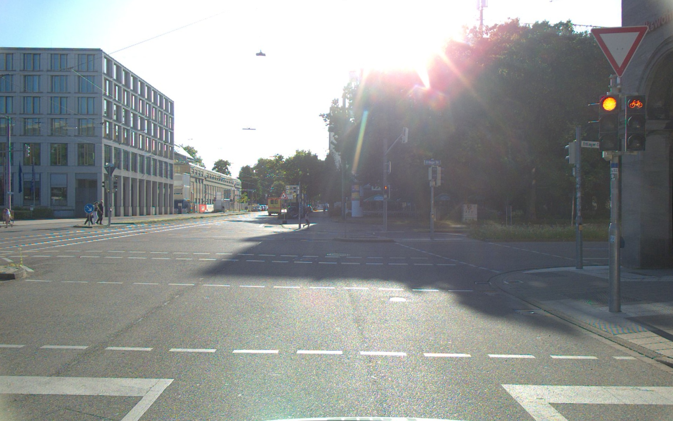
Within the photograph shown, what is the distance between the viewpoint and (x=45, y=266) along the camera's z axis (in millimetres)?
13856

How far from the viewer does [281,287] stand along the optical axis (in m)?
11.4

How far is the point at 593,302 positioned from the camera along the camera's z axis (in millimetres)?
9496

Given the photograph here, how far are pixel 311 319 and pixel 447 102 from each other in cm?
3725

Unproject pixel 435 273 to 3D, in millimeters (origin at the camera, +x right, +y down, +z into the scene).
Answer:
(2339, 1578, 14093)

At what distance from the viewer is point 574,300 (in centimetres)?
987

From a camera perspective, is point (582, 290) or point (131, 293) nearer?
point (131, 293)

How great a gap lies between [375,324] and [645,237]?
29.7ft

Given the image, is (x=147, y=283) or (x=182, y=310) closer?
(x=182, y=310)

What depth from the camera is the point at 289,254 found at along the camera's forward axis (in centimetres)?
1843

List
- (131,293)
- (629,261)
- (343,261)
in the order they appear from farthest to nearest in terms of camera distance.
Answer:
(343,261) > (629,261) > (131,293)

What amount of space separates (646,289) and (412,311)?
465 cm

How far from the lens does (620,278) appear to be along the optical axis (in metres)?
11.9

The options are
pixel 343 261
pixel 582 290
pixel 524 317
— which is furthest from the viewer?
pixel 343 261

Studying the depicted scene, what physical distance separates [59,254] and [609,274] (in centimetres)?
1539

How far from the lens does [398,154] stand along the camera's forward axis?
4483 cm

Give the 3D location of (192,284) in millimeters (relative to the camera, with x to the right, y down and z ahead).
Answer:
(-2985, 1478, 11300)

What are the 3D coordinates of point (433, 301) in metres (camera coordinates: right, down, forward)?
(1.61, 1.58, 9.98)

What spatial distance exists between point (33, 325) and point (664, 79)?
45.3ft

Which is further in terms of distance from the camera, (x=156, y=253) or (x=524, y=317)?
(x=156, y=253)

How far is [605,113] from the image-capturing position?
850cm

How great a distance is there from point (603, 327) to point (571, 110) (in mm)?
41840

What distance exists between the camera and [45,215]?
7253cm
